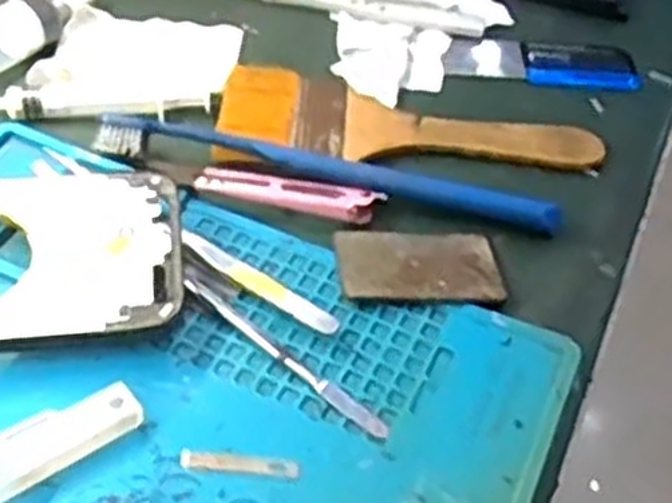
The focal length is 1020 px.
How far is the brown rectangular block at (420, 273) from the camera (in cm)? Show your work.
Edge pixels: (337, 265), (500, 270)
Actual size across the view ≈ 6.1 cm
Apparent size = sqrt((500 - 337)^2 + (270 - 265)^2) = 163 px
Depth = focal length * actual size / apparent size = 1020 * 6.1 / 163 = 38.2 cm
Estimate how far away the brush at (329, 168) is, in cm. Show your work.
Edge pixels: (101, 129), (562, 219)
Actual size across the view ≈ 18.8 cm
Apparent size = sqrt((562 - 101)^2 + (219 - 129)^2) = 470 px
Depth = focal length * actual size / apparent size = 1020 * 18.8 / 470 = 40.8 cm
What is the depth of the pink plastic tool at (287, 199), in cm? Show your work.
Edge pixels: (197, 178), (374, 211)
Actual size across the view ≈ 7.0 cm
Apparent size = sqrt((374 - 197)^2 + (211 - 178)^2) = 180 px
Depth = focal length * actual size / apparent size = 1020 * 7.0 / 180 = 39.7 cm
